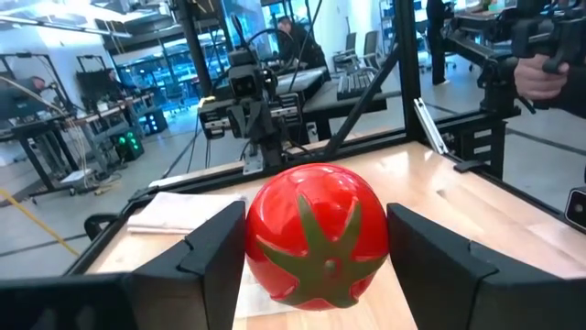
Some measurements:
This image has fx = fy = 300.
Is the gap between the fingertips and the small red tomato-like ball smaller than 3 cm? yes
